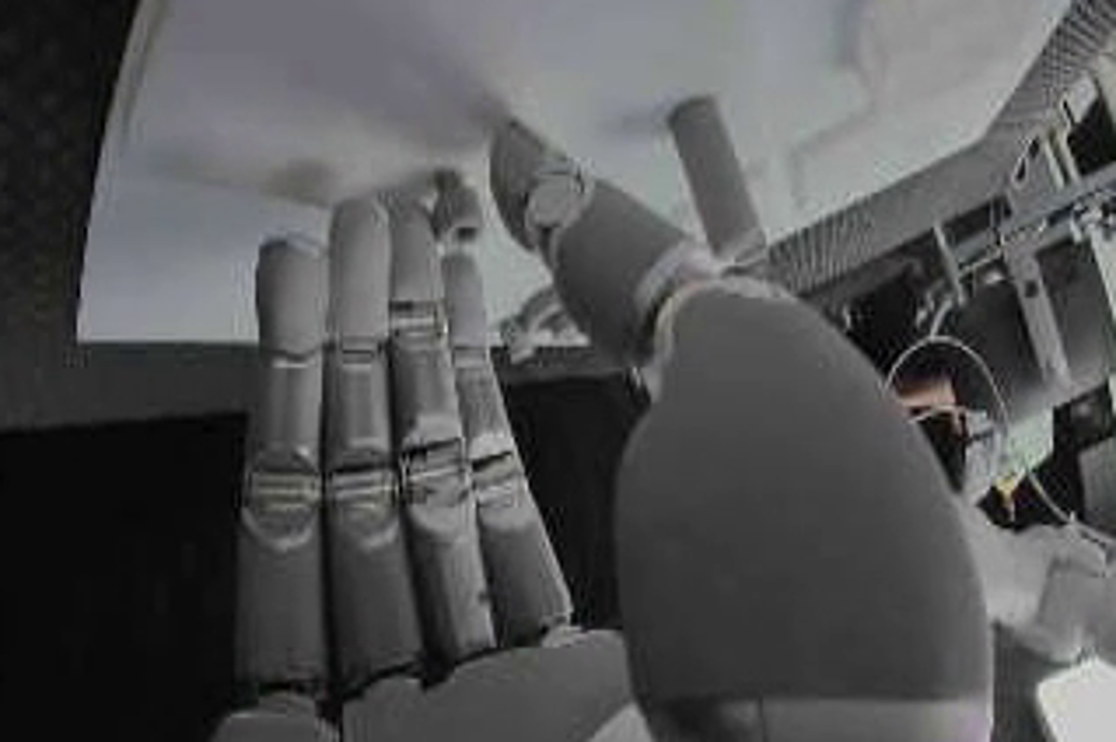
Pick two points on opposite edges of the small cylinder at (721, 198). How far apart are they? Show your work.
Real size ≈ 4.1 cm
Edges: (689, 100), (742, 259)
Size in the image = √((742 - 689)² + (259 - 100)²) = 168 px
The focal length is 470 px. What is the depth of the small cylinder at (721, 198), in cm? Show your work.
Distance = focal length · real size / size in the image = 470 · 4.1 / 168 = 11.5 cm
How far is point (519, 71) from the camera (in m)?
0.099
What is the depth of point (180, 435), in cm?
23.2
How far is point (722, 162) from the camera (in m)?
0.122
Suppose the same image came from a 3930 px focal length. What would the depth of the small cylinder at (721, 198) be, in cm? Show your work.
Distance = focal length · real size / size in the image = 3930 · 4.1 / 168 = 95.9 cm
